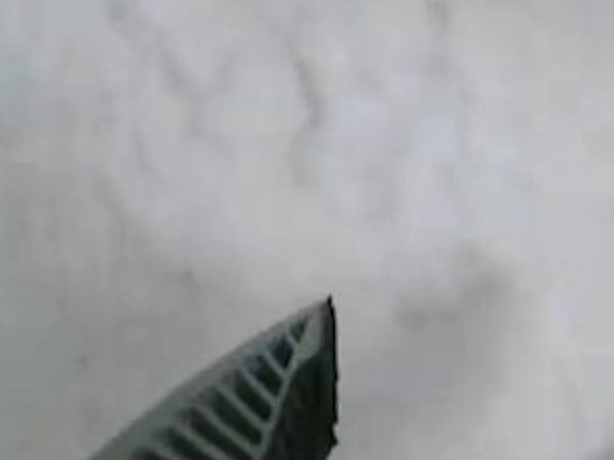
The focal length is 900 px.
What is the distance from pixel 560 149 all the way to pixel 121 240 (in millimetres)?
94

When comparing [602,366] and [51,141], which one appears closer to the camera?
[602,366]

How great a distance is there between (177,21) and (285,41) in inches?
1.03

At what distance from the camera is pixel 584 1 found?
0.171 m

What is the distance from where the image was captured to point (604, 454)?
16.0 cm

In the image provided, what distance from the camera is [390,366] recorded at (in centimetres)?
17.5

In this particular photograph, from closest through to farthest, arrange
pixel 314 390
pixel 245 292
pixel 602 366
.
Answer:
pixel 314 390, pixel 602 366, pixel 245 292

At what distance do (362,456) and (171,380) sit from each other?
42mm

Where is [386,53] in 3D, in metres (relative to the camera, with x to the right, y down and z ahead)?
(0.016, -0.036, 0.183)

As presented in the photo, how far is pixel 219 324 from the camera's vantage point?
188mm

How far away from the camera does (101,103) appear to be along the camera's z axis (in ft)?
0.669

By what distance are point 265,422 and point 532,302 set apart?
7.9 cm

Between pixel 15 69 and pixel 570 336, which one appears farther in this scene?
pixel 15 69

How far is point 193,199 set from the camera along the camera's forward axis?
0.193 m

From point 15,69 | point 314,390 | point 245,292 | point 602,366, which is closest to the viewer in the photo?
point 314,390

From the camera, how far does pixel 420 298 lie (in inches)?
6.88

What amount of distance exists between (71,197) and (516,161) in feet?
0.318

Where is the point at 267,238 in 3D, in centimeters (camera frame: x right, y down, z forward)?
(-0.8, 0.2, 18.7)

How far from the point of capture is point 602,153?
0.546 feet

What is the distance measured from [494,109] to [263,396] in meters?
0.090

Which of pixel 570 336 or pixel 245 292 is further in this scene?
pixel 245 292

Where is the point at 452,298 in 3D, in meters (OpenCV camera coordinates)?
(0.028, 0.013, 0.173)

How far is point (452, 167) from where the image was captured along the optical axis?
0.176m
